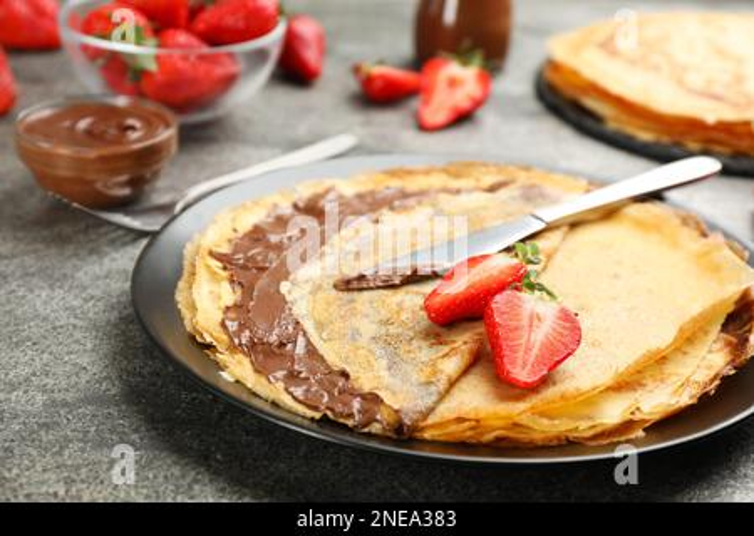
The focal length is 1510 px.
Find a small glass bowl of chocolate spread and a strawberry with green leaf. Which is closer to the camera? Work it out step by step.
Small glass bowl of chocolate spread: at (96, 146), depth ≈ 75.0 cm
Strawberry with green leaf: at (530, 327), depth ≈ 58.0 cm
Depths: 58.0 < 75.0
Closer to the camera: strawberry with green leaf
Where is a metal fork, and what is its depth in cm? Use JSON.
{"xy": [213, 185], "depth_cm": 76.7}
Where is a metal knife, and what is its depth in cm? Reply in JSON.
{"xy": [548, 220], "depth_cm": 68.9}
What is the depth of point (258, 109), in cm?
92.3
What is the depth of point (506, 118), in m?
0.927
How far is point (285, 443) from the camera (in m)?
0.600
